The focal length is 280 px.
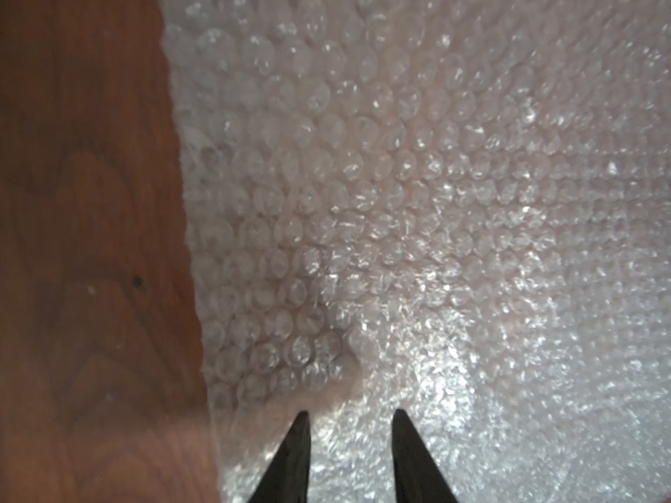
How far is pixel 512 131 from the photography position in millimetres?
97

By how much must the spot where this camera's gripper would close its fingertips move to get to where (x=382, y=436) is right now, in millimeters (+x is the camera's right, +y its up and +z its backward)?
(12, -18, -17)

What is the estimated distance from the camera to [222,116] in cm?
8.2

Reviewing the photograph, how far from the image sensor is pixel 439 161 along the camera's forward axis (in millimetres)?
93

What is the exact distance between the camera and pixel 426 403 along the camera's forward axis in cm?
11.3

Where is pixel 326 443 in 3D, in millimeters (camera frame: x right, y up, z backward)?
(-3, -69, -106)

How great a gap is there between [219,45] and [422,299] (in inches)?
3.78

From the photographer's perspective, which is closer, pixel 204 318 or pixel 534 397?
pixel 204 318

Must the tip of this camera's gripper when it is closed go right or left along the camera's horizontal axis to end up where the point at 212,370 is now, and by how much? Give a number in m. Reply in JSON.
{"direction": "left", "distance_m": 0.047}

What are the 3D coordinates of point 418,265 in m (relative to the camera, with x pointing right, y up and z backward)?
(0.030, -0.005, -0.100)

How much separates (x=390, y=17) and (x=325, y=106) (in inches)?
1.20

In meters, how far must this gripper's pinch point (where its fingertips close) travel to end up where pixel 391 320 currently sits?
0.032

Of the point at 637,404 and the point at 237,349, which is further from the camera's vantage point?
the point at 637,404

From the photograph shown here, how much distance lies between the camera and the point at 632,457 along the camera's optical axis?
15.5cm

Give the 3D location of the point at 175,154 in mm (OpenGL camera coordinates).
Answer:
(-44, 25, -83)

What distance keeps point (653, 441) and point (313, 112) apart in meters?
0.260

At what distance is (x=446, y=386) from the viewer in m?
0.113

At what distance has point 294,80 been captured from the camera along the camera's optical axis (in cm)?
8.1

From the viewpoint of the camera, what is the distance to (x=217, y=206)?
8.6cm

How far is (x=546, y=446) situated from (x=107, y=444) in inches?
7.45

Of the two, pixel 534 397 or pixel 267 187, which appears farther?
pixel 534 397

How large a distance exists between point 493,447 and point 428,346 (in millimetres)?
66

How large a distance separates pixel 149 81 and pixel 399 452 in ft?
0.374

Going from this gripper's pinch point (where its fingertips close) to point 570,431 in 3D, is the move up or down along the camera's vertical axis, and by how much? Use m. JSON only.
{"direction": "down", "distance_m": 0.037}

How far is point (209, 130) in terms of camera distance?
0.082 meters
